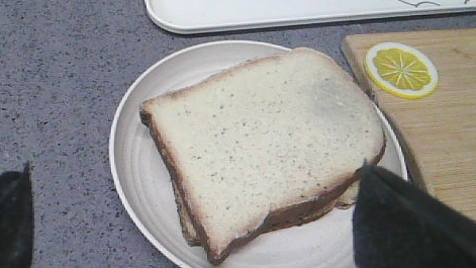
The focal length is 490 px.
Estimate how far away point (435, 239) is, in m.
0.08
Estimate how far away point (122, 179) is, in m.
0.31
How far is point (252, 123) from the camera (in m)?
0.31
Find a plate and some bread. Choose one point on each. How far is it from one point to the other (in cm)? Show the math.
Plate: at (302, 261), depth ≈ 30.6 cm
Bread: at (264, 143), depth ≈ 30.6 cm
Offset in the image plane ≈ 7.6 cm
Depth offset = 30.6 − 30.6 = 0.0 cm
Straight-line distance = √(offset in the image plane² + depth offset²) = √(7.6² + 0.0²) = 7.6 cm
